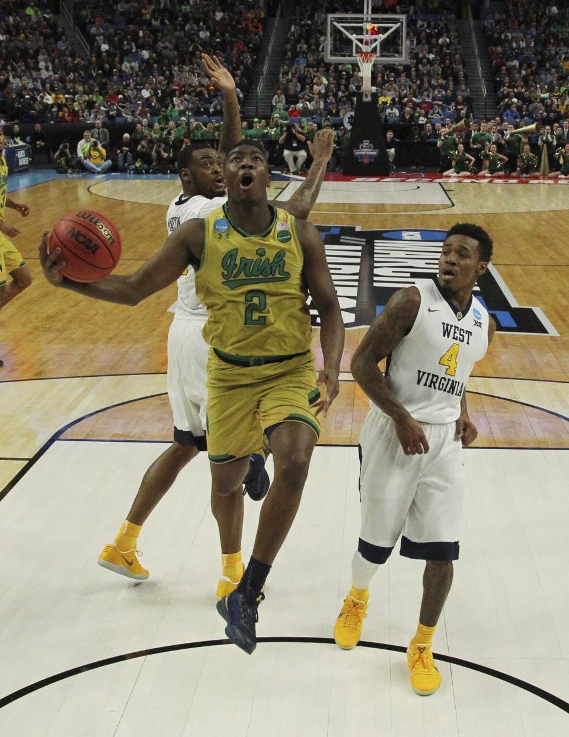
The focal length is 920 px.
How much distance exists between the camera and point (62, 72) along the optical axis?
1153 inches

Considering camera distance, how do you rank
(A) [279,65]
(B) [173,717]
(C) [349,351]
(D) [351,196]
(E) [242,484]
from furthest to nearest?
(A) [279,65] → (D) [351,196] → (C) [349,351] → (E) [242,484] → (B) [173,717]

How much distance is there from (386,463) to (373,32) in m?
22.2

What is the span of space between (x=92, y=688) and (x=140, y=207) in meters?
14.7

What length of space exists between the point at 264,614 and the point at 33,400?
148 inches

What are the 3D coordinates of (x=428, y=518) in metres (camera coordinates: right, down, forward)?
(0.57, 0.59, 3.60)

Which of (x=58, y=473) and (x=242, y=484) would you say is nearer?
(x=242, y=484)

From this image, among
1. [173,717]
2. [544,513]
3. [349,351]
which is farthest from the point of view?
[349,351]

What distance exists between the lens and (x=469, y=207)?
1791 centimetres

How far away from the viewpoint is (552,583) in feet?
14.8

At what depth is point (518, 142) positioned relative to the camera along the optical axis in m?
24.0

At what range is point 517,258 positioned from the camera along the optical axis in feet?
42.8

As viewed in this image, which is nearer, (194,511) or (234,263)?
(234,263)

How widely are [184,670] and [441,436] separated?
4.66 feet

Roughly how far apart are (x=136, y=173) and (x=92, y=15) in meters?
11.5

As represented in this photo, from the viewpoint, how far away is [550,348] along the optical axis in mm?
8742

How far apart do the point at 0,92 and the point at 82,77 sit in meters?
3.16

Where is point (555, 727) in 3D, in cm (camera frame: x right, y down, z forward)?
(100, 133, 340)

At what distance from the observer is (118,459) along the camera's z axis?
613 cm

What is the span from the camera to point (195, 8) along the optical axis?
33.0 m

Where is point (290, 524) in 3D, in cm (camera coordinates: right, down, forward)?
(2, 62, 366)

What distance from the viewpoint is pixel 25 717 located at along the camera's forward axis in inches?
137

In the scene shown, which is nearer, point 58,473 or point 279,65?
point 58,473
